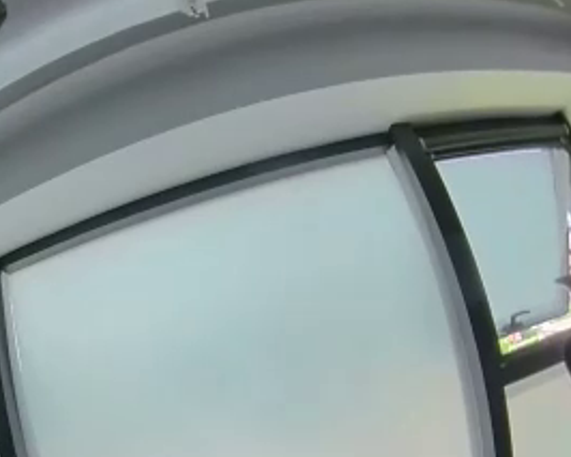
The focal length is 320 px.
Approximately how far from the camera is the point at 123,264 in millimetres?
1070

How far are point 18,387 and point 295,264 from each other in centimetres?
112.7

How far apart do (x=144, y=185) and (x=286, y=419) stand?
0.905 meters

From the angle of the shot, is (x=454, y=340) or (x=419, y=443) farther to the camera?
(x=454, y=340)

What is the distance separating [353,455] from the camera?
0.899 meters

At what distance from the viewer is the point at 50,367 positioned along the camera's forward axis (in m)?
0.888

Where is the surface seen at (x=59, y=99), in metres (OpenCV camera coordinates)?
(-0.642, -0.441, 0.855)

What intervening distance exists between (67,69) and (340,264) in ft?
3.370

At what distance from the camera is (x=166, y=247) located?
1.108m

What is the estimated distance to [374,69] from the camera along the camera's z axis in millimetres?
995

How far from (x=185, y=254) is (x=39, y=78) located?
720 mm

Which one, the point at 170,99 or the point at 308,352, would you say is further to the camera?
the point at 308,352

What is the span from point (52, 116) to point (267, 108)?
2.155 ft

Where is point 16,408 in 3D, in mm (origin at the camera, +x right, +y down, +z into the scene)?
(-950, 599, 761)

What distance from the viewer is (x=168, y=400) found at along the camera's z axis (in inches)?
35.43

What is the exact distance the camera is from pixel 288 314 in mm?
1055

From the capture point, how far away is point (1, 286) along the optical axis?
94.8 centimetres

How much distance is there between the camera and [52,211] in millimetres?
922

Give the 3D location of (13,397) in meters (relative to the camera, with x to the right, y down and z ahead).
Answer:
(-0.959, 0.559, 0.773)

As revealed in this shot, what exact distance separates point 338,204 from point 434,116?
505 mm

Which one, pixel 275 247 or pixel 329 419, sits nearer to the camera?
pixel 329 419
